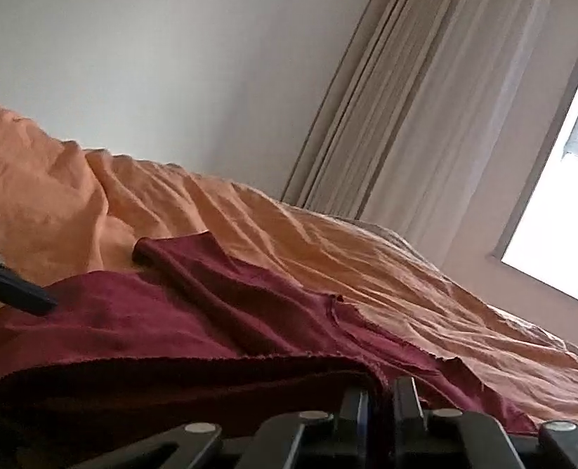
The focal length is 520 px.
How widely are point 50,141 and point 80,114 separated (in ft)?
4.407

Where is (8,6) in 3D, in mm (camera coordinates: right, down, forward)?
(-1013, -789, 1501)

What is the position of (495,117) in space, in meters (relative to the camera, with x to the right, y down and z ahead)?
(1.162, -0.686, 2.761)

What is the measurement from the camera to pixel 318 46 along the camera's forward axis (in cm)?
297.7

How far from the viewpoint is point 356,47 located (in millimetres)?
3198

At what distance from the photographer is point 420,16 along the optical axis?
9.854 feet

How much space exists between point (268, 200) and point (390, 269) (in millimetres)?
283

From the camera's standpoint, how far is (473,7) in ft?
9.315

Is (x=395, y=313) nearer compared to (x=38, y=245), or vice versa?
(x=38, y=245)

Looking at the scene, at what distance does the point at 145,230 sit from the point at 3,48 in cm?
139.1

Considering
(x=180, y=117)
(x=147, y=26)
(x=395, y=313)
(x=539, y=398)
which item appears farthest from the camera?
(x=180, y=117)

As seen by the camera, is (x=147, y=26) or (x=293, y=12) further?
(x=293, y=12)

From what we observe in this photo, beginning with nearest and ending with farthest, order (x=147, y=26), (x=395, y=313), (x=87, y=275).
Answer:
(x=87, y=275) → (x=395, y=313) → (x=147, y=26)

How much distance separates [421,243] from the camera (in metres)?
2.948

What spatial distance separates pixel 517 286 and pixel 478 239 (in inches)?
14.74

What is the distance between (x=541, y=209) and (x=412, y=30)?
1.412 metres

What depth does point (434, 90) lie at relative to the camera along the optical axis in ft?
9.685

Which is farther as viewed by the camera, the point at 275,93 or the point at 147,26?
the point at 275,93

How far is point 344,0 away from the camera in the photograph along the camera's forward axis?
9.648 ft

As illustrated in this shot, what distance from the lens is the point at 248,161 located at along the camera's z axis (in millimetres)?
2989

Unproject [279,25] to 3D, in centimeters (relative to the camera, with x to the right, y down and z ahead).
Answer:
(-8.3, -111.7, 263.7)

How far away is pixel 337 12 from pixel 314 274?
257.6cm

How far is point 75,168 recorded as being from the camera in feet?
2.378
